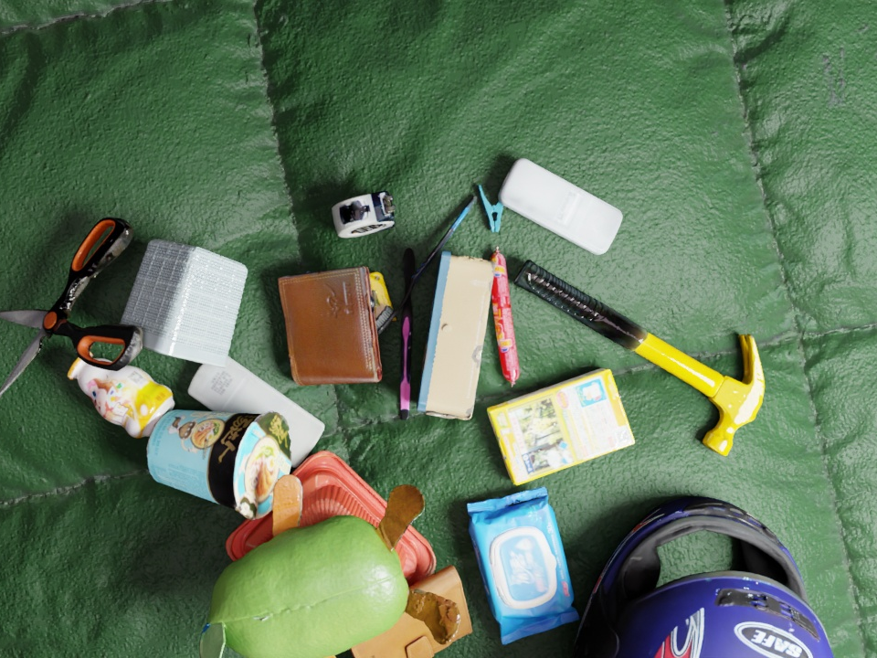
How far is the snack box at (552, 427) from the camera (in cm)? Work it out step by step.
Edges: (499, 447), (622, 405)
Physical size ≈ 14.2 cm
Size in pixels = √((622 - 499)² + (447 - 405)²) = 130 px
Focal length ≈ 840 px
Depth = focal length · physical size / size in pixels = 840 · 14.2 / 130 = 91.8 cm
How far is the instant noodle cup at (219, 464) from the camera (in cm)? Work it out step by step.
Edges: (147, 464), (292, 464)
Physical size ≈ 14.8 cm
Size in pixels = 292 - 147 = 145 px
Depth = focal length · physical size / size in pixels = 840 · 14.8 / 145 = 85.7 cm
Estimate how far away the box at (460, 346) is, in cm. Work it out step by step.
Edges: (470, 256), (444, 418)
Physical size ≈ 17.2 cm
Size in pixels = √((470 - 444)² + (418 - 256)²) = 164 px
Depth = focal length · physical size / size in pixels = 840 · 17.2 / 164 = 88.1 cm
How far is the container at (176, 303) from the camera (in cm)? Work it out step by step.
Edges: (196, 246), (170, 356)
Physical size ≈ 11.7 cm
Size in pixels = √((196 - 170)² + (356 - 246)²) = 113 px
Depth = focal length · physical size / size in pixels = 840 · 11.7 / 113 = 87.0 cm
